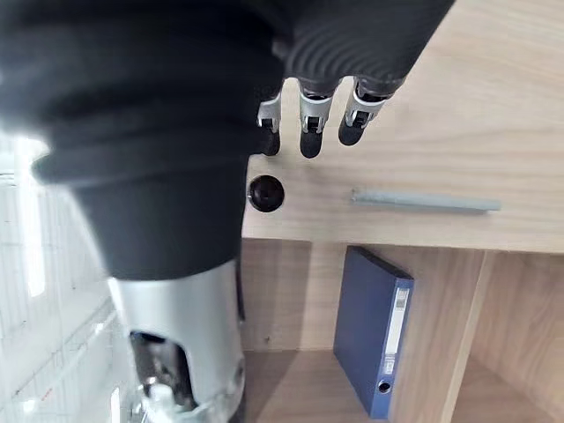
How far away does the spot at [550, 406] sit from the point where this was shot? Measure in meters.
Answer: 0.526
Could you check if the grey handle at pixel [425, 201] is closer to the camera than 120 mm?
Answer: No
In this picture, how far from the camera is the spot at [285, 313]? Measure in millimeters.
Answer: 671
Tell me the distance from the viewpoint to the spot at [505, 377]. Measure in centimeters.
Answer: 62.3
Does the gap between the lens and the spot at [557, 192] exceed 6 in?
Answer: Yes
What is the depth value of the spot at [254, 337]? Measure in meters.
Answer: 0.669
